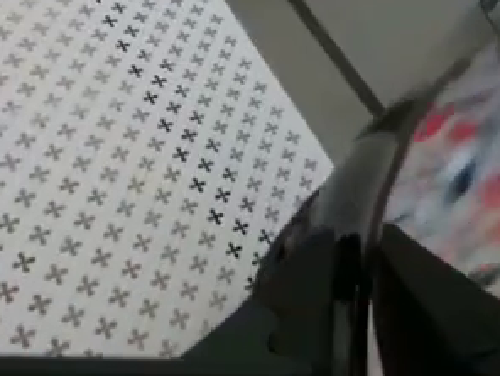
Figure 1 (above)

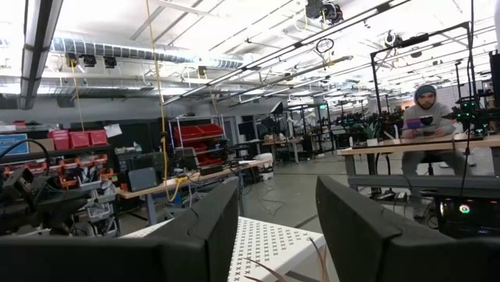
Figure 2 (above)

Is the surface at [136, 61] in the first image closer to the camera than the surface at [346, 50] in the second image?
Yes
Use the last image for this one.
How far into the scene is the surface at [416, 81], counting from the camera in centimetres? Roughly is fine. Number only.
470
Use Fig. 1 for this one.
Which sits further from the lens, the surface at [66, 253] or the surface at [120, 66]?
surface at [120, 66]
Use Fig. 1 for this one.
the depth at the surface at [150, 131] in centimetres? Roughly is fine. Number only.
24
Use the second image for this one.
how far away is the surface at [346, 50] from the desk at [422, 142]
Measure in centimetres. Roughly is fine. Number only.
330
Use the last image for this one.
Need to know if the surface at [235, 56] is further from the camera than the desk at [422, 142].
Yes
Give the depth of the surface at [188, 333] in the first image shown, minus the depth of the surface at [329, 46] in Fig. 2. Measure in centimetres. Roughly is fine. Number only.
-449
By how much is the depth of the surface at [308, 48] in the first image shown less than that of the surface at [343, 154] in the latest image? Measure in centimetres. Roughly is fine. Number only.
72
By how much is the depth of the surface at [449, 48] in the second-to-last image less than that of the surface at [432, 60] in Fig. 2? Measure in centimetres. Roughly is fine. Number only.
239
